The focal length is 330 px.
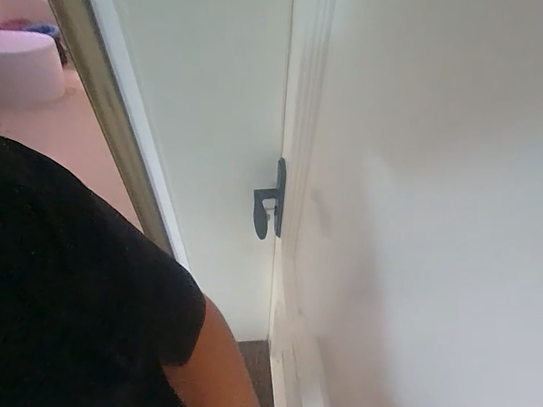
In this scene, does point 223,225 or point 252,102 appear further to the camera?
point 223,225

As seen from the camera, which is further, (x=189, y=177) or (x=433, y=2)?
(x=189, y=177)

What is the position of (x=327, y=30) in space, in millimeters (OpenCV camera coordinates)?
(57, -176, 337)

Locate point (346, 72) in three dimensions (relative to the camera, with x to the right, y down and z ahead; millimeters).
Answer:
(90, -159, 401)

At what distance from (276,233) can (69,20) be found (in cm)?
59.2

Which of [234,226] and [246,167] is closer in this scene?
[246,167]

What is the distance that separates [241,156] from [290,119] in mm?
155

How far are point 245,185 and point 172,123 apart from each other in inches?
7.82

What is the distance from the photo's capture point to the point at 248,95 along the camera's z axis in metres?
0.528

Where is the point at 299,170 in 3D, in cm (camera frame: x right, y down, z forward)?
(5.5, -6.5, 64.4)

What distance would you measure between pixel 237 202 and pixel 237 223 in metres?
0.060

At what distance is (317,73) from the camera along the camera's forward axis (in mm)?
426

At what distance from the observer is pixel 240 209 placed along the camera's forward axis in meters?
0.769

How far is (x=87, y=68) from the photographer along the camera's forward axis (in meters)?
0.697

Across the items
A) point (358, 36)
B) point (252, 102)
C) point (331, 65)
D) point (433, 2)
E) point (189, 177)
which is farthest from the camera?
point (189, 177)

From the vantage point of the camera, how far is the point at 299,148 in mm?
605

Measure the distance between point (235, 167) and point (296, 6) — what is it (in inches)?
16.15

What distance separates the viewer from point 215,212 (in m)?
0.781

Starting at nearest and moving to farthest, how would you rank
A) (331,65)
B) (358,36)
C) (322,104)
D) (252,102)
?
1. (358,36)
2. (331,65)
3. (322,104)
4. (252,102)

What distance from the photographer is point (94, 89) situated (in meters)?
0.728

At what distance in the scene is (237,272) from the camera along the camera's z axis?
832 mm

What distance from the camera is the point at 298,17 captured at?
0.332 metres

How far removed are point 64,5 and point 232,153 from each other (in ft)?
1.344
